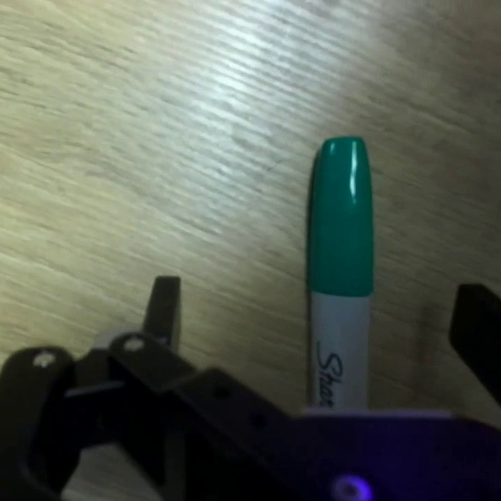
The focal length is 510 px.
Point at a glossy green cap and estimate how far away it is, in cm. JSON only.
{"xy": [341, 211], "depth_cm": 16.0}
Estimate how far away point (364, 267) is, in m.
0.16
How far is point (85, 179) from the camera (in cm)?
17.7
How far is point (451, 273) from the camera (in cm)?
17.7
